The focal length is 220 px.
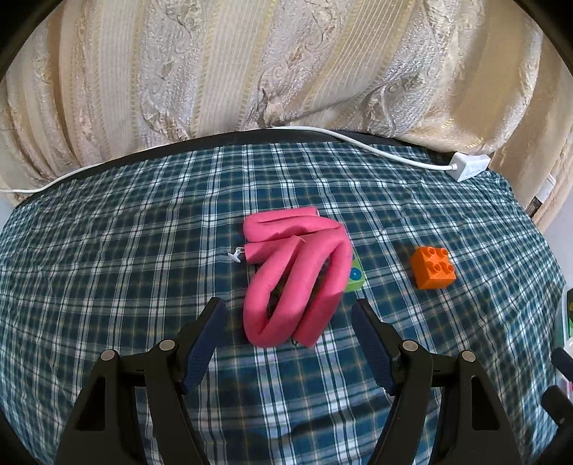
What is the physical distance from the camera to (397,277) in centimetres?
16.2

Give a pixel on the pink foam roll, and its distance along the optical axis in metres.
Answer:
[297,275], 0.121 metres

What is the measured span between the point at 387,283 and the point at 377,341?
0.091 m

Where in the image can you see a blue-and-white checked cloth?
[143,222]

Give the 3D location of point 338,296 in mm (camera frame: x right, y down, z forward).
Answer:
(31, 32, 127)

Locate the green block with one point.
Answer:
(355, 275)

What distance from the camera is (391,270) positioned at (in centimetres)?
16.6

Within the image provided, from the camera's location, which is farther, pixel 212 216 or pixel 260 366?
pixel 212 216

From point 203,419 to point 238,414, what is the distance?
0.071 feet

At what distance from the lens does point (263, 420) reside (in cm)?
9.4

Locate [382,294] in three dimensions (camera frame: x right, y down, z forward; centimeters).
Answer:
(7.2, 3.9, 15.2)

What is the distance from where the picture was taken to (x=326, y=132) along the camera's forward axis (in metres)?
0.302

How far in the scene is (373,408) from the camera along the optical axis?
99 mm

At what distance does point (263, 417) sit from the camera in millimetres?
96

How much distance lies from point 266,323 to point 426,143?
1.207ft

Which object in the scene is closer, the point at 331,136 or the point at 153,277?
the point at 153,277

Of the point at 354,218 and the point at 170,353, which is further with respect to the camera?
the point at 354,218

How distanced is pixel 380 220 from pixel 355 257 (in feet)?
0.187

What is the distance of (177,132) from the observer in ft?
0.910

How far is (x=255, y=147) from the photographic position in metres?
0.274
